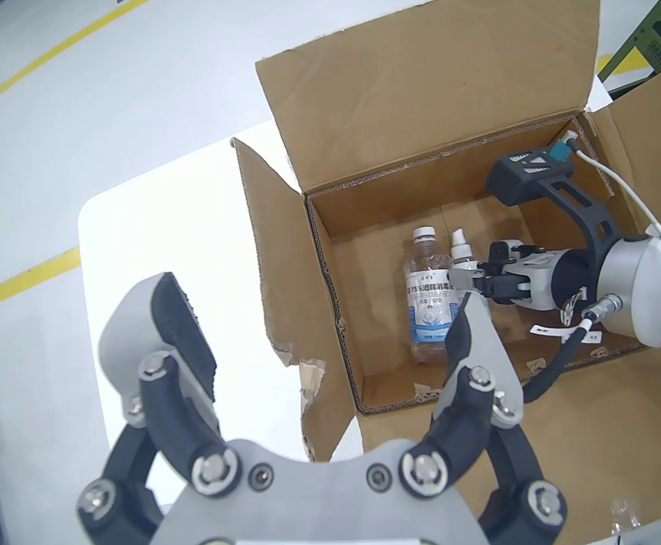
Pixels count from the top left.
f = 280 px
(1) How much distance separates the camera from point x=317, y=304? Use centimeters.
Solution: roughly 24.8 centimeters
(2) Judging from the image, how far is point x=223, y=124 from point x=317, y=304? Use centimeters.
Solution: roughly 131.2 centimeters
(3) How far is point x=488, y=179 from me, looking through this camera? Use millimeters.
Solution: roughly 243 millimeters
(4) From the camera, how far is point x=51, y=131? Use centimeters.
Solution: roughly 138.8 centimeters
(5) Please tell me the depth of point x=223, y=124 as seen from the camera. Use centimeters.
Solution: roughly 124.9 centimeters
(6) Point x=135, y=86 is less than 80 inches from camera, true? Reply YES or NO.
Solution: YES
